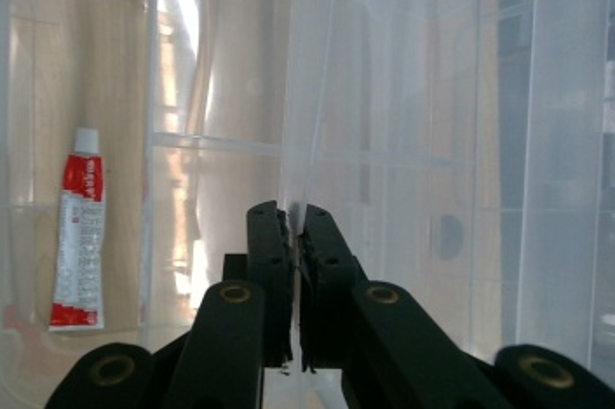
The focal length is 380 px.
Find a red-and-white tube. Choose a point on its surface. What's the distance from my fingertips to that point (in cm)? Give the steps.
Where the fingertips would meet: at (282, 230), depth ≈ 11.2 cm
Red-and-white tube: at (79, 230), depth ≈ 24.1 cm
Ahead = object depth - fingertip depth = 24.1 - 11.2 = 12.9 cm
Right of the fingertips ≈ -11.9 cm
Down from the fingertips ≈ 0.8 cm
Total distance = √(ahead² + right² + down²) = √(12.9² + (-11.9)² + 0.8²) = 17.6 cm
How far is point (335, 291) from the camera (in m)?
0.077
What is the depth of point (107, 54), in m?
0.256
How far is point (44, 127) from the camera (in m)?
0.243
